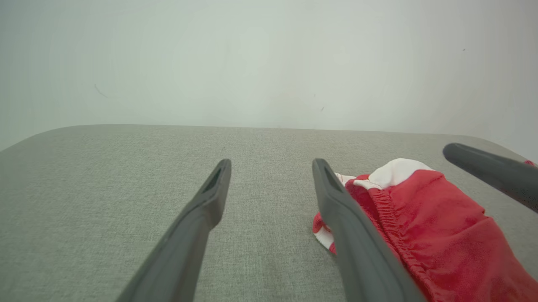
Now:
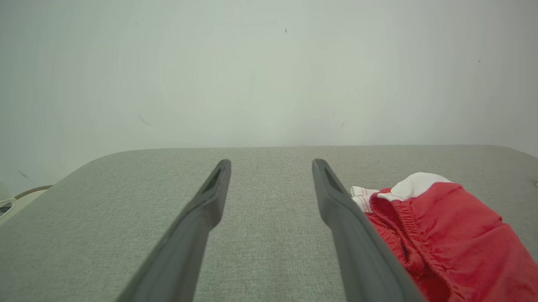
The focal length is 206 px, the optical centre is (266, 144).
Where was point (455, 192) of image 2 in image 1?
[437, 181]
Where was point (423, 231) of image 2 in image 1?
[401, 224]
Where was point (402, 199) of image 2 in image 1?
[381, 188]
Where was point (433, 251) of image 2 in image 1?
[412, 248]
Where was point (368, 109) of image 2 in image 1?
[350, 93]
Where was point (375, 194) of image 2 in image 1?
[351, 181]
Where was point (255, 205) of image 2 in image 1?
hidden
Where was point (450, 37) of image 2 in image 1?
[438, 21]
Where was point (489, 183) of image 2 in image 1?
[467, 173]
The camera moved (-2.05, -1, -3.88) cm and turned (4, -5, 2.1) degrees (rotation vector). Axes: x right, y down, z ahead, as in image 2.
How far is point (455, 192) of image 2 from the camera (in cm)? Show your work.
In image 1: (437, 181)
Lens distortion: too large to triangulate
Estimated depth: about 22.8 cm
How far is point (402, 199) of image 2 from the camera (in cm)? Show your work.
In image 1: (381, 188)
Lens distortion: small
Corrected for the turn = (381, 188) rotated by (-4, 5, -2.1) degrees = (410, 201)
Parallax in x = 410 - 402 = 8 px, too small to triangulate
Estimated depth: about 21.3 cm
